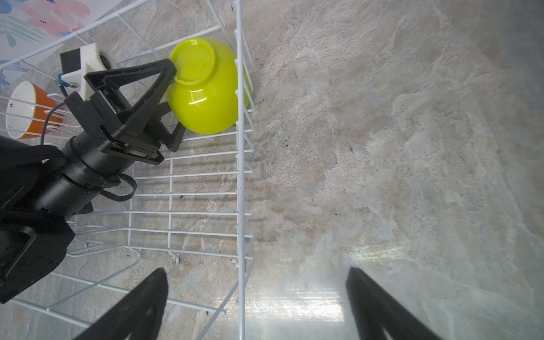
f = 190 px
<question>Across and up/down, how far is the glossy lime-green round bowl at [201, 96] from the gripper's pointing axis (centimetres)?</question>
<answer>left: 6.0 centimetres, up: 6.1 centimetres</answer>
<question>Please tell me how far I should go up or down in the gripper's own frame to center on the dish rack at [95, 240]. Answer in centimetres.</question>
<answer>down: 19.1 centimetres</answer>
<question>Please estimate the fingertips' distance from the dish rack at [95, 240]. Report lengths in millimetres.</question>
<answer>422 millimetres</answer>
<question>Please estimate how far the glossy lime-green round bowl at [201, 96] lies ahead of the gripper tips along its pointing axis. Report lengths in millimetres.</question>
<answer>164 millimetres</answer>
